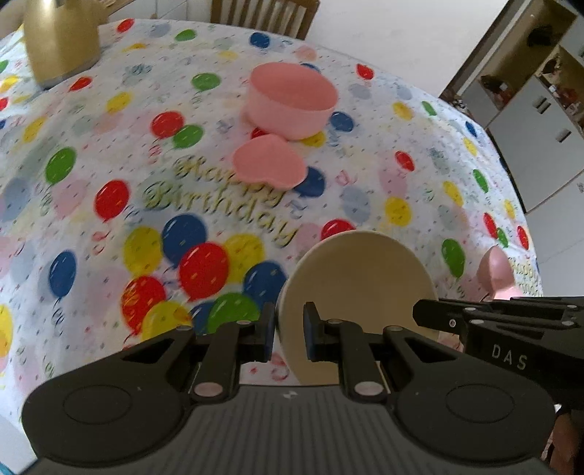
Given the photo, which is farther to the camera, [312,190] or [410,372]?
[312,190]

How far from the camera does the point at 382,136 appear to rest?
0.373 m

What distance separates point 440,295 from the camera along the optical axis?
282mm

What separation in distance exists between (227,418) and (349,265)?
14.5cm

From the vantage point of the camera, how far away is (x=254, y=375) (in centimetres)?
20.2

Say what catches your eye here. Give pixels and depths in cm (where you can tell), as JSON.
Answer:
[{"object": "pink heart-shaped dish", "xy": [268, 162], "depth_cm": 27.1}, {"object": "wooden chair", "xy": [261, 14], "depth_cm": 82.9}, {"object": "gold jug", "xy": [60, 38]}, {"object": "round pink bowl", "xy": [292, 98], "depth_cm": 32.5}, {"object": "cream bowl", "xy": [360, 288], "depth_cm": 18.8}]

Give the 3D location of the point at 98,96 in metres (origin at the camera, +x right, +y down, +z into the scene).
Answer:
(-0.270, -0.208, 0.273)

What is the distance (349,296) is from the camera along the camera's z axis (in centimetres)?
18.7

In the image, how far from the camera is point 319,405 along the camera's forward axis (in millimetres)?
54

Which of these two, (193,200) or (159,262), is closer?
(159,262)

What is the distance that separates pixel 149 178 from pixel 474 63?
332.2 cm

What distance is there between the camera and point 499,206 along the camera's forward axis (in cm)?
40.5

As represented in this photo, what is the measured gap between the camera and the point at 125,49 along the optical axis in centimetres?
33.0

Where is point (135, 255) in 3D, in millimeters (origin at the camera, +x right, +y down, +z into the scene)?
(-137, 10, 216)

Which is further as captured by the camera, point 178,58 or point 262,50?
point 262,50

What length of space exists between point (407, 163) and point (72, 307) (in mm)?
441

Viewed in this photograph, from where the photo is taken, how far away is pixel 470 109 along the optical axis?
2.188 m

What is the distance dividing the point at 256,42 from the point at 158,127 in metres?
0.288
